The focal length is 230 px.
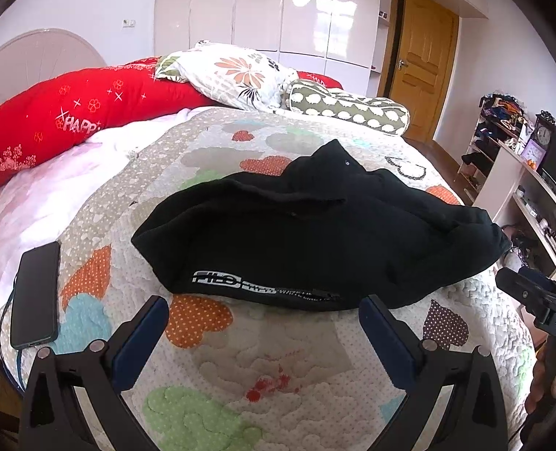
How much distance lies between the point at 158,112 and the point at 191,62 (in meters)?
0.186

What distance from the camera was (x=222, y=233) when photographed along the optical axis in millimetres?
236

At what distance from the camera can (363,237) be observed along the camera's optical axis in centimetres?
24.6

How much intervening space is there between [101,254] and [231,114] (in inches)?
21.05

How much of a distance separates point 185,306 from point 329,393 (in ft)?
0.477

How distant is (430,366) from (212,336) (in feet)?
0.530

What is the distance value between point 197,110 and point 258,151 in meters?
0.377

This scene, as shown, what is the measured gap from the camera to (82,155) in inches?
16.25

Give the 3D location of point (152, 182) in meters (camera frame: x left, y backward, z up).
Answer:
(0.201, -0.321, 0.070)

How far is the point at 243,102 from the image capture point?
23.80 inches

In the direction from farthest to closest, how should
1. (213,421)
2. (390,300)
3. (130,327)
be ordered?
(390,300), (213,421), (130,327)

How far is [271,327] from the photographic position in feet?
0.589

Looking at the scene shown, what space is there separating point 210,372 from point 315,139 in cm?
47.6

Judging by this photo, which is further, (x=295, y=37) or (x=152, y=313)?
(x=295, y=37)

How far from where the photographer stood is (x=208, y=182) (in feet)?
0.732

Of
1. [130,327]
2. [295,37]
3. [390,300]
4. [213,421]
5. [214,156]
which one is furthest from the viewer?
[295,37]

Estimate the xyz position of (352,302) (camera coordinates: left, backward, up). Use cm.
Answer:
(-7.1, -19.7, -7.2)

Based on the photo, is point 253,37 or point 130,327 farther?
point 253,37

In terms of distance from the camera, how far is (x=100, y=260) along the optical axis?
203 millimetres

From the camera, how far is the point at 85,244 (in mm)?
215

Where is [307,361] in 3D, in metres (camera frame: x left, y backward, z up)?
(-0.026, -0.160, -0.110)

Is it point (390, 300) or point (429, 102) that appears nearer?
point (390, 300)

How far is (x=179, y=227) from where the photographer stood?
0.202 m
